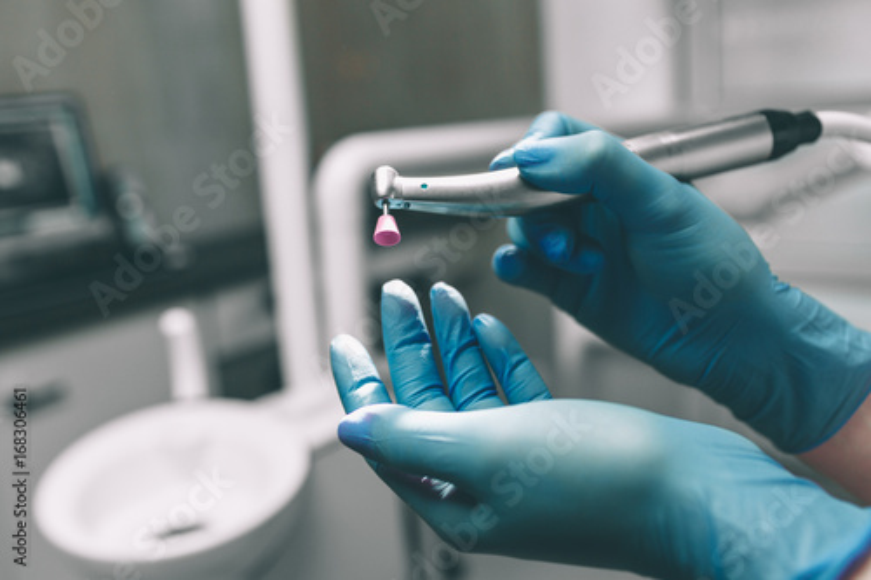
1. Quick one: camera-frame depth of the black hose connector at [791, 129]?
about 14.1 inches
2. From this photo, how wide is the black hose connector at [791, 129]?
about 0.6 inches
